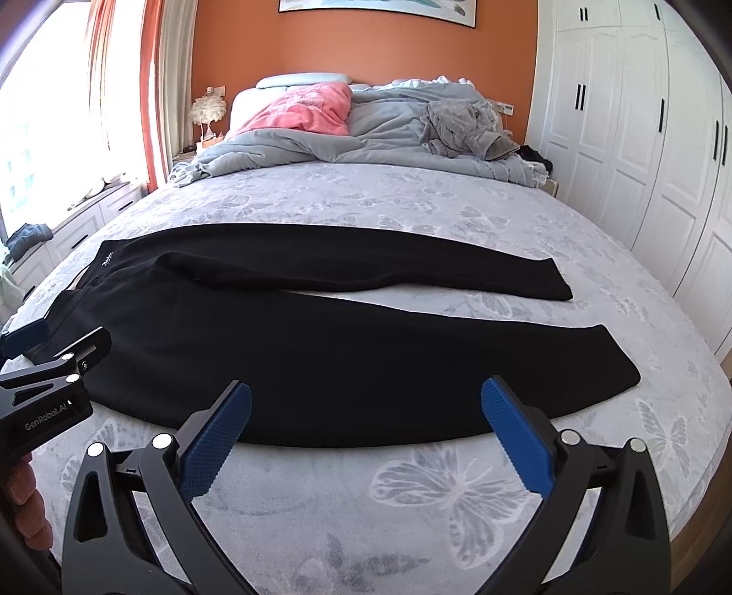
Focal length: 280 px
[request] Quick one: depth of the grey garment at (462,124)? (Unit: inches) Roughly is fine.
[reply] 42 in
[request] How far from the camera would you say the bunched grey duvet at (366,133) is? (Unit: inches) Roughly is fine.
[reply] 47 in
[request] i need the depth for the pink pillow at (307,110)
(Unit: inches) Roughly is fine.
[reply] 41 in
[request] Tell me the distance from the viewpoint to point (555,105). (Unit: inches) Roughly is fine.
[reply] 58 in
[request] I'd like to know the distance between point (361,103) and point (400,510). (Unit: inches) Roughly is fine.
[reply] 67 in
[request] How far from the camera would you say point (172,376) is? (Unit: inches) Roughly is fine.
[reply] 8 in
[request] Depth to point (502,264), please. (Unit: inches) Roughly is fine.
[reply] 17 in
